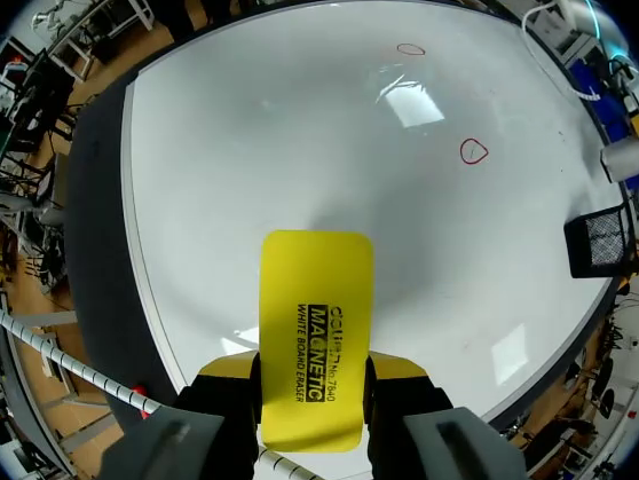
dist the eraser at <317, 303> to the spot at <282, 134>:
16 cm.
lens-to-spot at <451, 87> distance:
20 cm.
estimated depth of the spot at <118, 194>:
19 cm.
depth of the spot at <281, 75>:
21 cm.
the eraser at <317, 303> depth from viewpoint:
9 cm.
estimated 3D distance, the spot at <478, 336> to the spot at <118, 194>:
39 cm.
